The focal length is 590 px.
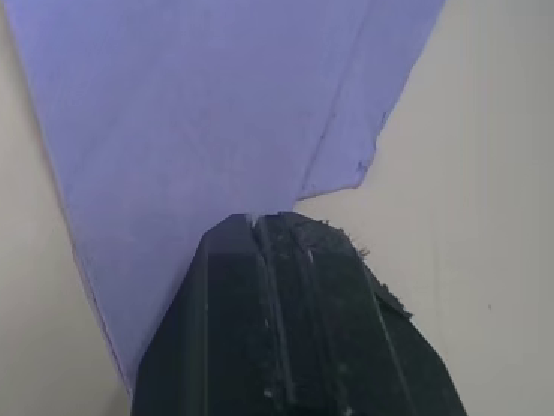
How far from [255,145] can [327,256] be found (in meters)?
0.039

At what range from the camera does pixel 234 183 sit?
102mm

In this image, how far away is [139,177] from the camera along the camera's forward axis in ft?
0.320

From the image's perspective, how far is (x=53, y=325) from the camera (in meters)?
0.089

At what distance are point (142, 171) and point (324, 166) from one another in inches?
1.28

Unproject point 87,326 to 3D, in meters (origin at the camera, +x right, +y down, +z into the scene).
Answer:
(-0.029, 0.018, 0.088)

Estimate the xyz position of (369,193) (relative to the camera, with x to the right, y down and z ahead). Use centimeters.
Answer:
(1.8, -0.3, 11.6)

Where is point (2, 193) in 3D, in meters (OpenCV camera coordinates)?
(-0.048, -0.002, 0.098)

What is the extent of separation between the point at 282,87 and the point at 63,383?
0.065m

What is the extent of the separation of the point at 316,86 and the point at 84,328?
2.41 inches

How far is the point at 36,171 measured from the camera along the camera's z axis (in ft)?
0.331

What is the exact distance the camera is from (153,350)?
0.231ft

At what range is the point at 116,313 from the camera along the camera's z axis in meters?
0.088

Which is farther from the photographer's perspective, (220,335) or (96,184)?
(96,184)

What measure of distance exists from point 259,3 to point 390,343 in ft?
0.266

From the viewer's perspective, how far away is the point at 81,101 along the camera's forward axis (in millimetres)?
100

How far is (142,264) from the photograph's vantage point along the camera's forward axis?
0.091 m

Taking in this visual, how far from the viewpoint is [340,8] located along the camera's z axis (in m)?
0.124

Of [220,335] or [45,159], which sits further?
[45,159]
